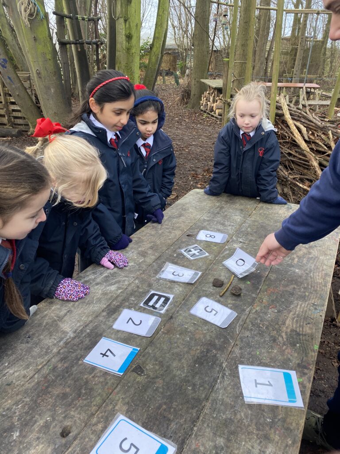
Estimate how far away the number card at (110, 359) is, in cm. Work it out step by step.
Endpoints: (83, 361), (138, 349)
True span ≈ 25.5 cm
Span in pixels = √((138 - 83)² + (361 - 349)²) = 56 px
Focal length ≈ 330 px
Distance from the camera = focal length · true span / span in pixels = 330 · 25.5 / 56 = 150.3 cm
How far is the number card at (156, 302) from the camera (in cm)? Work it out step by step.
Endpoints: (145, 297), (168, 305)
True span ≈ 13.6 cm
Span in pixels = √((168 - 145)² + (305 - 297)²) = 24 px
Distance from the camera = focal length · true span / span in pixels = 330 · 13.6 / 24 = 187.0 cm
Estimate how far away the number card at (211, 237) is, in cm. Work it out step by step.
Endpoints: (197, 234), (226, 239)
True span ≈ 23.3 cm
Span in pixels = √((226 - 197)² + (239 - 234)²) = 29 px
Distance from the camera = focal length · true span / span in pixels = 330 · 23.3 / 29 = 265.1 cm
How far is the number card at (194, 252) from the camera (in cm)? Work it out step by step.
Endpoints: (179, 250), (208, 254)
True span ≈ 20.7 cm
Span in pixels = √((208 - 179)² + (254 - 250)²) = 29 px
Distance from the camera = focal length · true span / span in pixels = 330 · 20.7 / 29 = 235.6 cm
